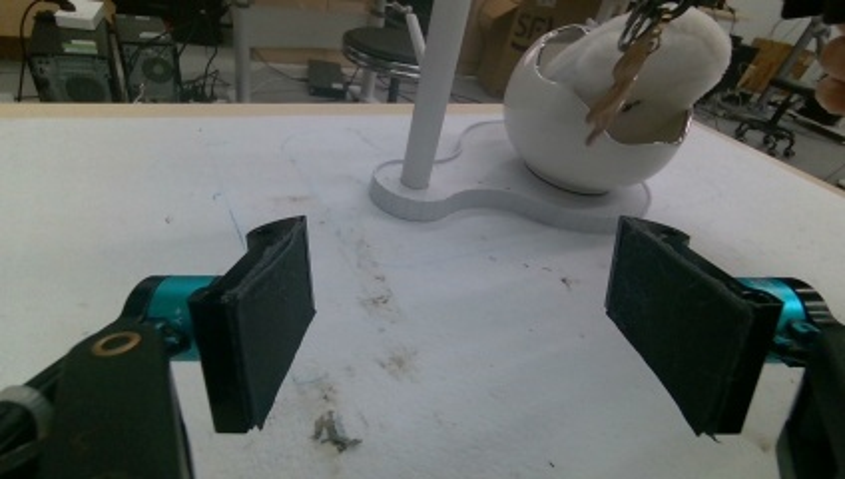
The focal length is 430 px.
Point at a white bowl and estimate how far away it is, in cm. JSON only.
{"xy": [608, 164], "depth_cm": 29.5}
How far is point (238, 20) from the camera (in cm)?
152.5
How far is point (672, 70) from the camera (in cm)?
27.1
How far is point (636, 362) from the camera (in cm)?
22.2
